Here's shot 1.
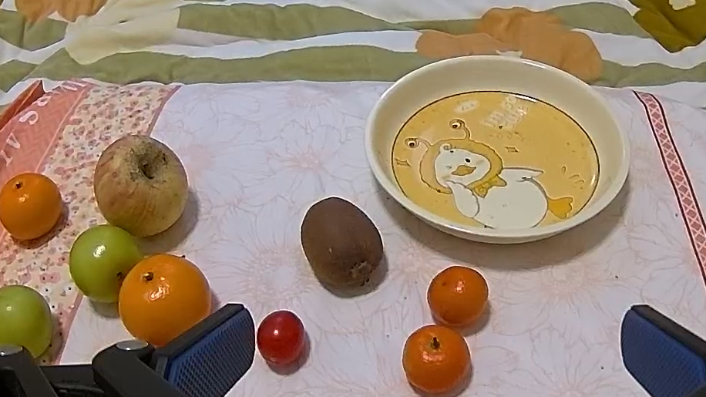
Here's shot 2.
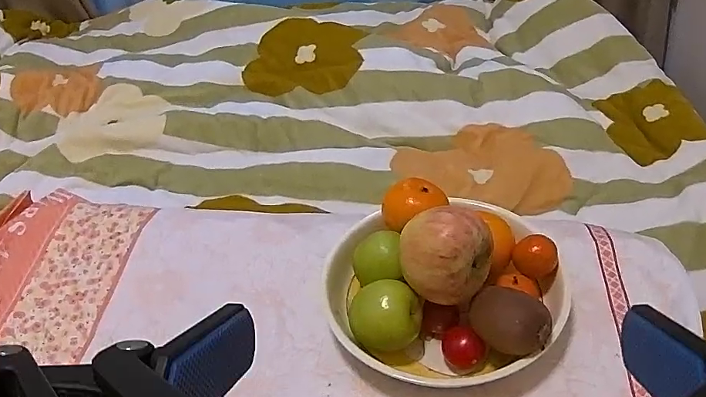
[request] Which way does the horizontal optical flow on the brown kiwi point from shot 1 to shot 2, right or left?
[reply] right
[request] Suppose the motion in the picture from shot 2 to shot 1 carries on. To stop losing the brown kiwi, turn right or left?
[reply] left
